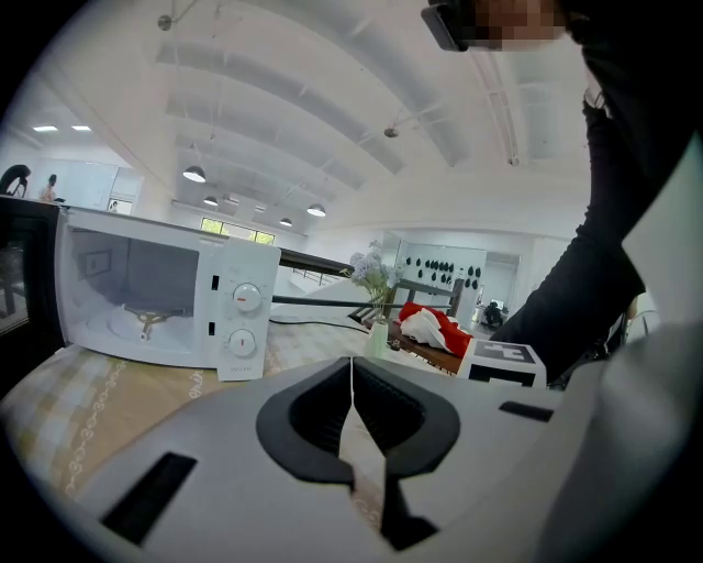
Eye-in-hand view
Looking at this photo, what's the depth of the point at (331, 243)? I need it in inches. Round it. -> About 218in
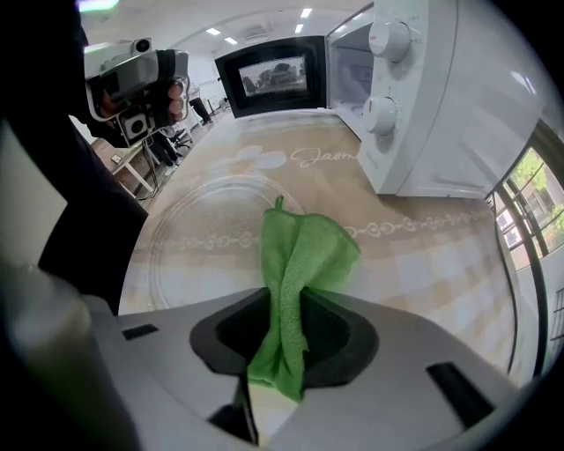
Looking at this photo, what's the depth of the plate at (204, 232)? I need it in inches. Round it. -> About 7in
